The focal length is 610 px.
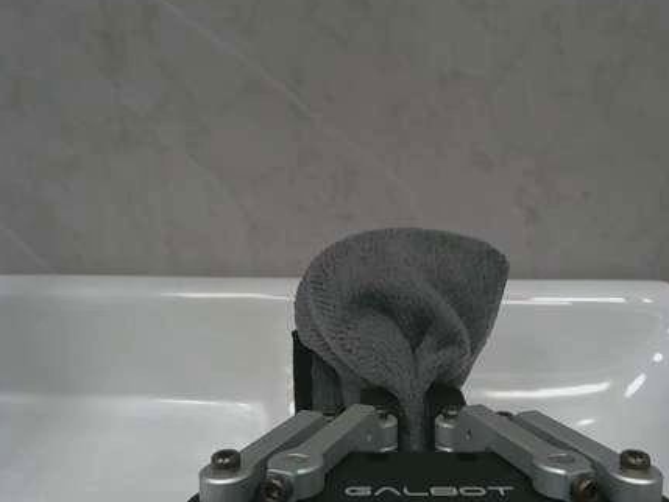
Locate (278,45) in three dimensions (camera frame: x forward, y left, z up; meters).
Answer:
(0.295, 0.027, 0.099)

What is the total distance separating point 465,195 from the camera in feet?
1.02

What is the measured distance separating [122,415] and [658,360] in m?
0.28

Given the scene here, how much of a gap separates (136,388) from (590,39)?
0.30m

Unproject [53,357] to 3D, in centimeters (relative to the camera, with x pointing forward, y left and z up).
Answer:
(34.4, 15.5, -5.9)

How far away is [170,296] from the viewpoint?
337mm

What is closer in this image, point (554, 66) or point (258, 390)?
point (554, 66)

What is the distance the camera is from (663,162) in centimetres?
29.5

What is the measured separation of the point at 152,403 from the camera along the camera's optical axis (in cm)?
34.4

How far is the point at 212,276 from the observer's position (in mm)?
345

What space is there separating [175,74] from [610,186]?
0.23 m

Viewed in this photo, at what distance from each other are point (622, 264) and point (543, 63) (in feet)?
0.38

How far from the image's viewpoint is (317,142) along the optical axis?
311 mm

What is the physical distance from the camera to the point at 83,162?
32.8 centimetres

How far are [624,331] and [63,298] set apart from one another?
299mm

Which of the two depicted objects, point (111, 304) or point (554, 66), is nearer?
point (554, 66)

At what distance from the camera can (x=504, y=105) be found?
11.57 inches

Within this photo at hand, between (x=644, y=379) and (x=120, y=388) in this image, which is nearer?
(x=644, y=379)

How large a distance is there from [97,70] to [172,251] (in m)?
0.10

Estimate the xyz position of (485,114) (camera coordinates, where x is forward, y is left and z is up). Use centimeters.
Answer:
(29.6, -7.5, 6.8)

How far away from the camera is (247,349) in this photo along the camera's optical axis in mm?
333
